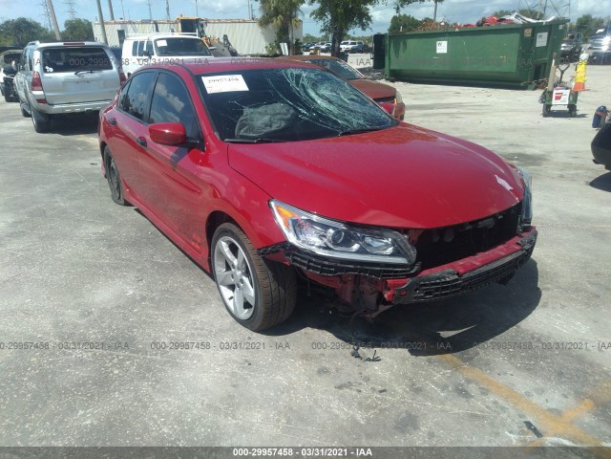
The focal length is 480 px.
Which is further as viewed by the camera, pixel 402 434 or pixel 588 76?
pixel 588 76

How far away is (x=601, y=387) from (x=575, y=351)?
328 mm

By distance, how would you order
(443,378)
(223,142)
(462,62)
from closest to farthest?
(443,378) → (223,142) → (462,62)

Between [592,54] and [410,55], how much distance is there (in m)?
15.0

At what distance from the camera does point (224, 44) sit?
27.1 m

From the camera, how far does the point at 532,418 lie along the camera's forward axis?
2.48 metres

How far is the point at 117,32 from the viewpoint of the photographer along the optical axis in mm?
45188

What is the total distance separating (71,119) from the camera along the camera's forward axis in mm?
12508

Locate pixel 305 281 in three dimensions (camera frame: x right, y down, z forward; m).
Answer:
(0.00, 0.32, 2.96)

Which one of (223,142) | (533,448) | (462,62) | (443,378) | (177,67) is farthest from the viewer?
(462,62)

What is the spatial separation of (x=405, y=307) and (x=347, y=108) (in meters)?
1.72

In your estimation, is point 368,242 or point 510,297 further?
point 510,297

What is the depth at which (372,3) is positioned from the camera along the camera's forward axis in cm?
2322

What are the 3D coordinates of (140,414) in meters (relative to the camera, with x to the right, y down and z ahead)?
(-0.87, 0.98, 2.56)

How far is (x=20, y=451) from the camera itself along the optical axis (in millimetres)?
2342

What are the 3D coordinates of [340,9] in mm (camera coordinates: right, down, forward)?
(1630, -10292, 22594)

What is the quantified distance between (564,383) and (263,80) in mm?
2973

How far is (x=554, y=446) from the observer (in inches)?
91.3

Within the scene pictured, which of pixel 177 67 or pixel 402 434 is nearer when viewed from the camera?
pixel 402 434

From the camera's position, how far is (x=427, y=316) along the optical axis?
3.35 meters

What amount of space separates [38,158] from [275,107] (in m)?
6.68

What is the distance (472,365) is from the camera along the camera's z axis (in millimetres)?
2875

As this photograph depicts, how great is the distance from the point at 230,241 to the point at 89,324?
1200 mm
